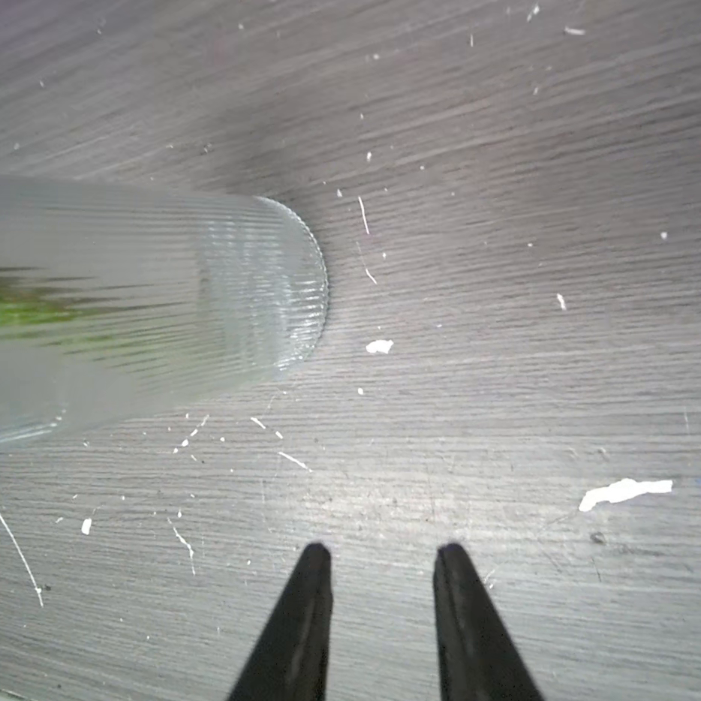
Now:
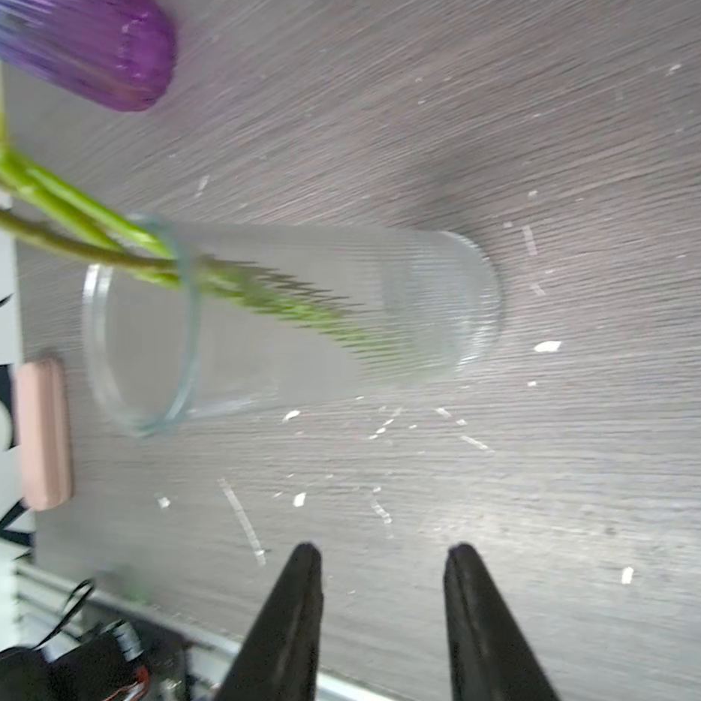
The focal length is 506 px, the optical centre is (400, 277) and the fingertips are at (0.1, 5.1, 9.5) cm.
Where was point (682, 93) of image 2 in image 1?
[542, 44]
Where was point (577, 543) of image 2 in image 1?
[402, 579]
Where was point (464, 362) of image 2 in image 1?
[284, 364]
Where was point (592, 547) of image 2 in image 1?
[419, 584]
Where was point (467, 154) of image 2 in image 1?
[293, 100]
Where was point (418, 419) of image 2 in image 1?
[228, 431]
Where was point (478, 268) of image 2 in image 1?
[303, 246]
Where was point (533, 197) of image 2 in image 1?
[369, 160]
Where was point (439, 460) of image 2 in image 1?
[252, 480]
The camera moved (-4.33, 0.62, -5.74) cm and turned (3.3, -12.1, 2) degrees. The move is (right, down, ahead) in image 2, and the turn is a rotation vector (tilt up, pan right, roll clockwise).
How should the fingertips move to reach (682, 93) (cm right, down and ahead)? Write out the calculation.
Same point in image 1: (542, 44)
Lens distortion: small
With the camera's turn undone = (542, 44) rotated by (-3.3, 12.1, -2) degrees = (652, 54)
Disparity in y = 54 - 93 = -39 px
Pixels from centre = 54 - 277 = -223 px
Depth = (focal length × move down - pixels from centre × move ahead) / disparity = (506 × 0.62 - (-223) × (-5.74)) / (-39) = (313.72 - 1280.02) / (-39) = -966.3 / (-39) = 24.8 cm
Right of the camera ≈ 13.9 cm
Down from the camera ≈ -8.4 cm
From the fingertips = (right, down, depth) - fingertips = (13.9, -8.4, 24.8) - (0.1, 5.1, 9.5) = (13.8, -13.5, 15.3) cm
Between the fingers? no
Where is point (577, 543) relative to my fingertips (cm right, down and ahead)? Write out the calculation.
Same point in image 1: (402, 579)
Lens distortion: small
With the camera's turn undone = (402, 579) rotated by (-3.3, 12.1, -2) degrees = (525, 627)
Disparity in y = 627 - 543 = 84 px
Pixels from centre = 627 - 277 = 350 px
Depth = (focal length × move down - pixels from centre × move ahead) / disparity = (506 × 0.62 - 350 × (-5.74)) / 84 = (313.72 - (-2009)) / 84 = 2322.72 / 84 = 27.7 cm
Right of the camera ≈ 9.7 cm
Down from the camera ≈ 13.6 cm
From the fingertips = (right, down, depth) - fingertips = (9.7, 13.6, 27.7) - (0.1, 5.1, 9.5) = (9.6, 8.5, 18.2) cm
Between the fingers? no
